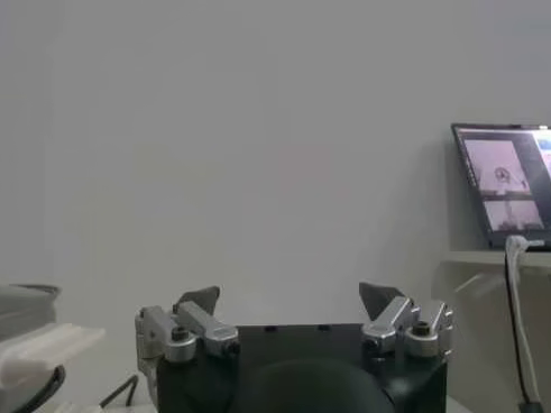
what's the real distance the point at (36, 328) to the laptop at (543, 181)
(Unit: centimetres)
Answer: In the real scene, the point at (36, 328) and the laptop at (543, 181) are separated by 82.2cm, point to point.
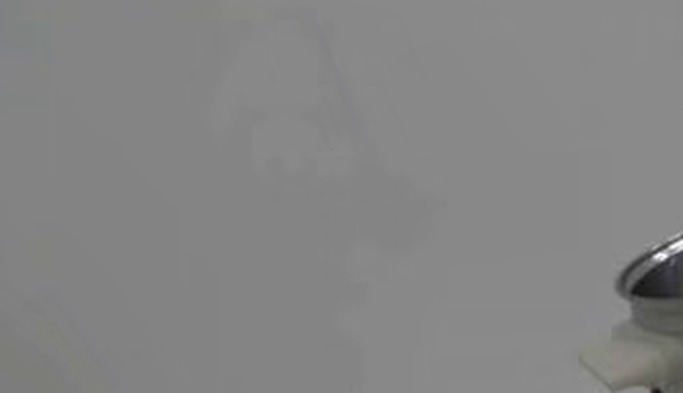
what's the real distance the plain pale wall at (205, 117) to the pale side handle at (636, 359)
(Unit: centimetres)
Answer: In the real scene, the plain pale wall at (205, 117) and the pale side handle at (636, 359) are separated by 44.9cm, point to point.
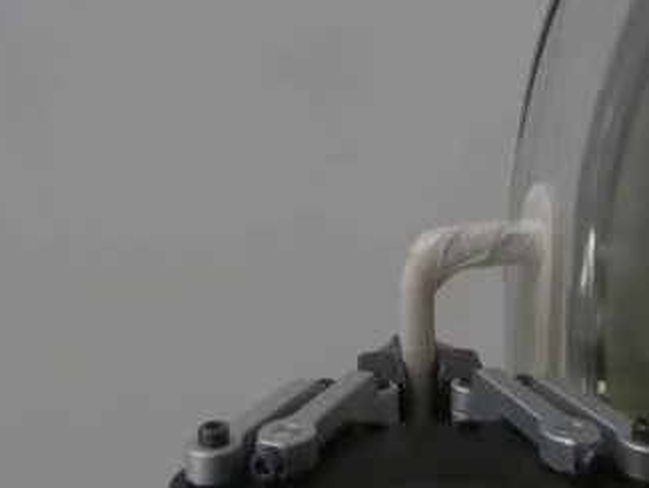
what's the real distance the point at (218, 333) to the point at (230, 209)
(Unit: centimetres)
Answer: In the real scene, the point at (218, 333) and the point at (230, 209) are separated by 9.3cm, point to point.
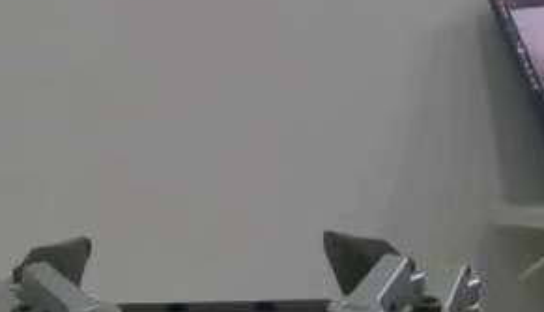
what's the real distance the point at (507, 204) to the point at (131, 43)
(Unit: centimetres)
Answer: In the real scene, the point at (507, 204) and the point at (131, 43) are separated by 44.9cm, point to point.
